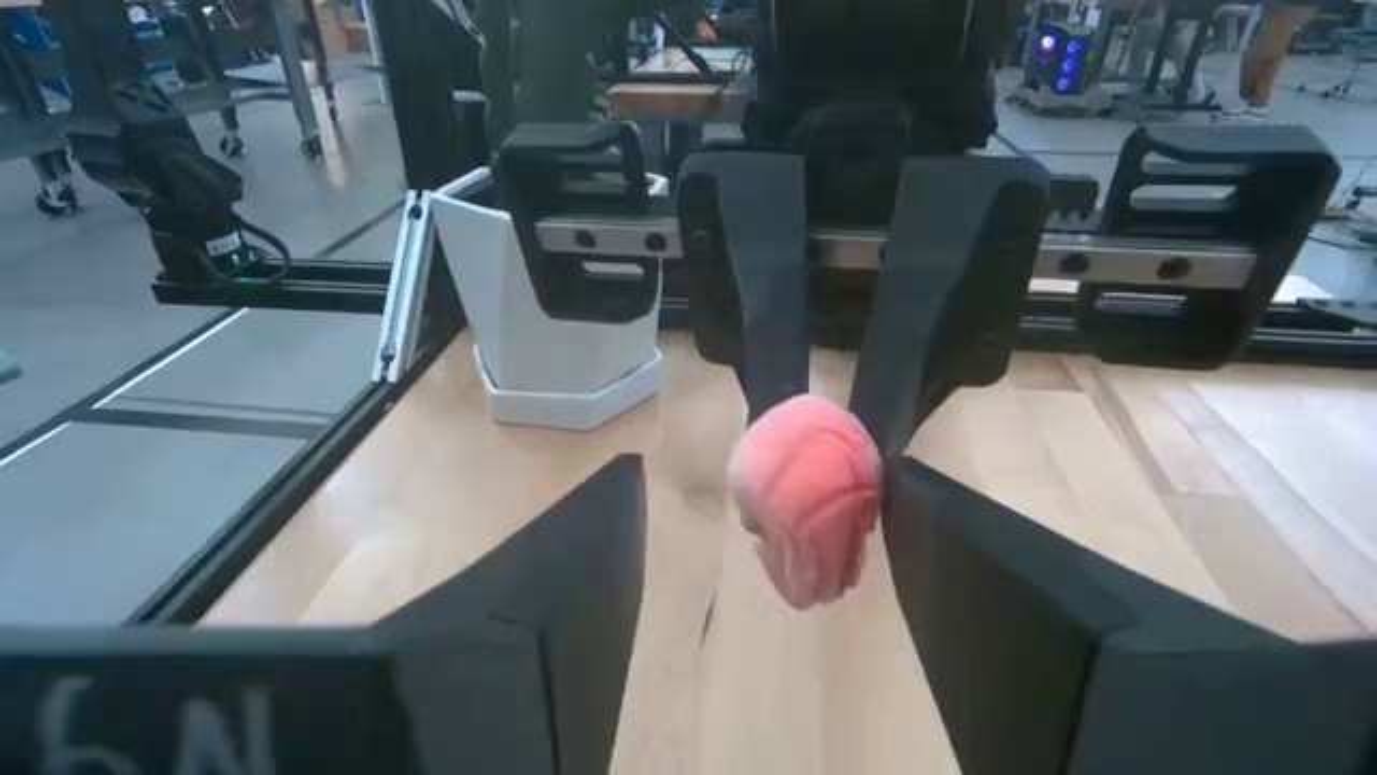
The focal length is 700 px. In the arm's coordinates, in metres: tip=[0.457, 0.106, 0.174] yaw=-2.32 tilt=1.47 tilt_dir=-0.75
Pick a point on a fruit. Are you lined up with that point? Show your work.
Fruit: pixel (807, 496)
Where the gripper would land if lowered vertically: (756, 504)
Gap right in the image ~ 0.008 m
Gap up in the image ~ -0.002 m
Image right, in the arm's axes = (cos(yaw), sin(yaw)) = (cos(-2.32), sin(-2.32)) = (-0.681, -0.732)
Image up, in the arm's axes = (-sin(yaw), cos(yaw)) = (0.732, -0.681)
Move = gap right * image right + gap up * image up = 0.008 * (-0.681, -0.732) + (-0.002) * (0.732, -0.681) = (-0.007, -0.004) m
Goal = tip + move = (0.457, 0.106) + (-0.007, -0.004) = (0.450, 0.102) m
Length of the move = sqrt((-0.007)**2 + (-0.004)**2) = 0.008 m
Lined up (within 0.02 m)? 0.008 < 0.02, so yes
